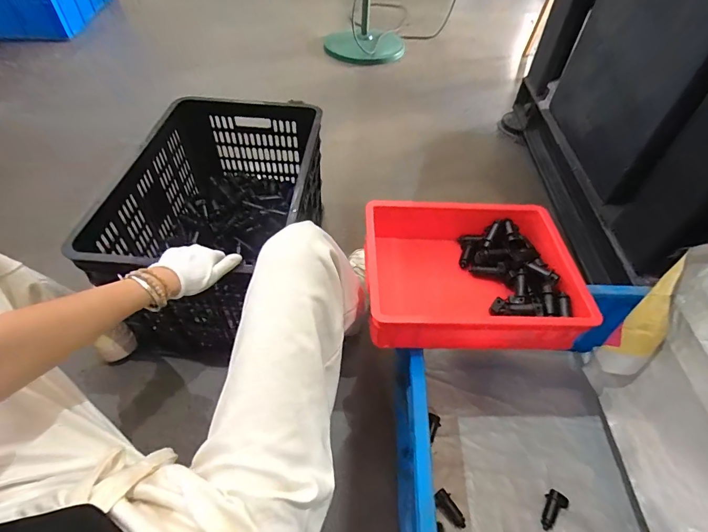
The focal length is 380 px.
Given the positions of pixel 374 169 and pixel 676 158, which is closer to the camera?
pixel 676 158

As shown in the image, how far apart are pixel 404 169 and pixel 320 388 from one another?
106.3cm

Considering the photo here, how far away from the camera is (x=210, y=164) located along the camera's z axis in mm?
1049

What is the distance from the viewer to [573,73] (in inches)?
45.87

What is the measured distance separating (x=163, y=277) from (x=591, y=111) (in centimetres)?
116.9

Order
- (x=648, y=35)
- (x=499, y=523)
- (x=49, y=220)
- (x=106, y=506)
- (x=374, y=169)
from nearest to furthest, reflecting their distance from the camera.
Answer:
1. (x=106, y=506)
2. (x=499, y=523)
3. (x=648, y=35)
4. (x=374, y=169)
5. (x=49, y=220)

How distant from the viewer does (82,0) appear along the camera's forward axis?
2016 mm

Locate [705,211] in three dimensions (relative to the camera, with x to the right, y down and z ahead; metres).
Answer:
(0.629, -0.097, 0.688)

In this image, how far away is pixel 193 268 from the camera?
0.558 m

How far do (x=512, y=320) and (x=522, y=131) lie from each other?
109.2cm

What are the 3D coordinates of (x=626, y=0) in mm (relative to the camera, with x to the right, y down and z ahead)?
(686, -668, 965)

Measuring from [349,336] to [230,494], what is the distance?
0.500 meters

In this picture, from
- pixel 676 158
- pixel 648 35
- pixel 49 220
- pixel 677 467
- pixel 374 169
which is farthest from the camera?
pixel 49 220

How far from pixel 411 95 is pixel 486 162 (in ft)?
1.434

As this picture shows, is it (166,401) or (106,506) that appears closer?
(106,506)

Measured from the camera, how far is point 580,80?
1.139 meters

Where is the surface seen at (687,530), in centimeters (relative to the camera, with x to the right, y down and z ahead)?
(46.9, 37.2, 54.0)

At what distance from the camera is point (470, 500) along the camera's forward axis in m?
0.666

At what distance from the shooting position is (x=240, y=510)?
0.377m

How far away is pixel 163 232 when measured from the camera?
2.923 feet

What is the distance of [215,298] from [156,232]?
30.0 cm

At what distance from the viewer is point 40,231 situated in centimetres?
162.5

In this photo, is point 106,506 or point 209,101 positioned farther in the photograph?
point 209,101
